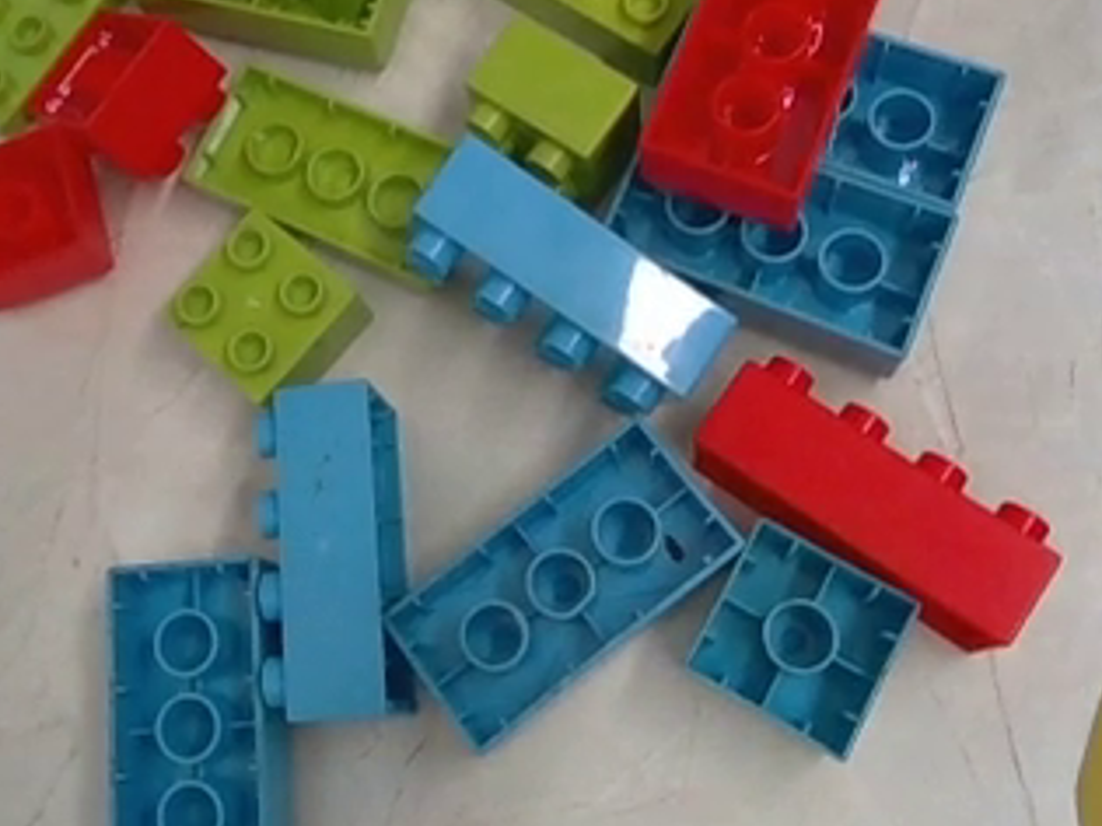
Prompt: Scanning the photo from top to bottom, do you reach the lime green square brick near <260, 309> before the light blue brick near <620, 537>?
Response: yes

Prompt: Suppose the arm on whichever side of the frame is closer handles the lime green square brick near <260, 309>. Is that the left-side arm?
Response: yes

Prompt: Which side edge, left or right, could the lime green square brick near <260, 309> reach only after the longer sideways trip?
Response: right

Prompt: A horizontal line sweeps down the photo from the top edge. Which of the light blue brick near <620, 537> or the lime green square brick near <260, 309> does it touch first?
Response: the lime green square brick

